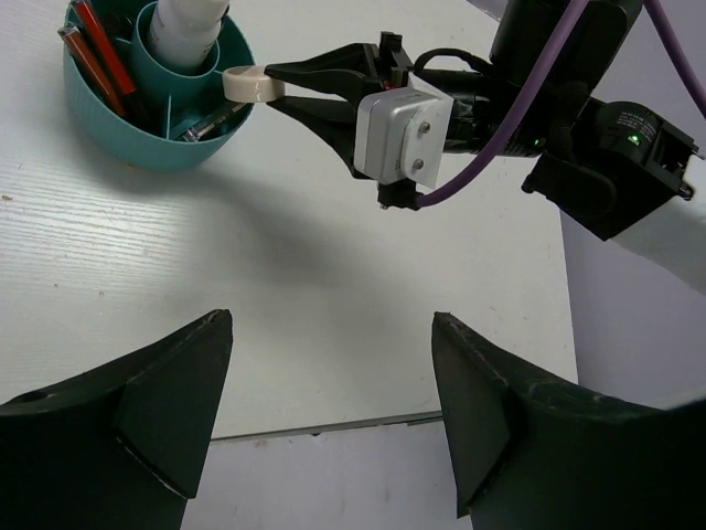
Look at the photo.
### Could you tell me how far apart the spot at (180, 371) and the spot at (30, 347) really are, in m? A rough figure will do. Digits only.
0.32

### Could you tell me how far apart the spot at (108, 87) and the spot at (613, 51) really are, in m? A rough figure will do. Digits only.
0.34

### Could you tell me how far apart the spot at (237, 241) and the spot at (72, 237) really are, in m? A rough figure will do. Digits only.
0.15

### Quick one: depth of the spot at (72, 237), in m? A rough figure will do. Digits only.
0.37

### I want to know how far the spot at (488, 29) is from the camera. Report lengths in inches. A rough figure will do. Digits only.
31

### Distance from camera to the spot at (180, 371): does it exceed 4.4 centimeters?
yes

